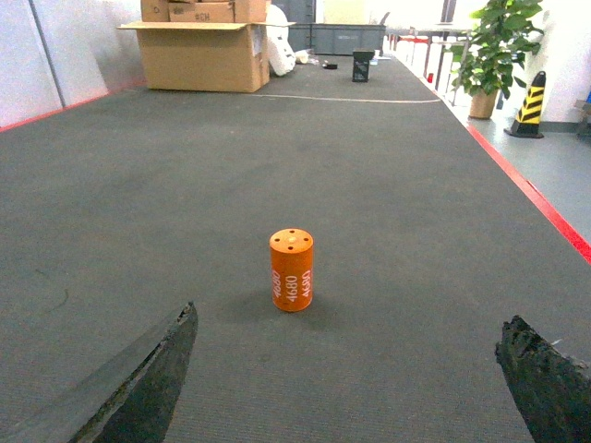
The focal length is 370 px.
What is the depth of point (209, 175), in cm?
74.2
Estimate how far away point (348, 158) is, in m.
0.836
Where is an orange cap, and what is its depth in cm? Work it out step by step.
Location: (293, 270)
Edges: (291, 228), (291, 312)
Span in the image = 312 − 228 = 84 px
Physical span ≈ 9.2 cm
Depth = focal length × physical span / span in the image = 370 × 9.2 / 84 = 40.5 cm
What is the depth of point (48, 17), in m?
1.172
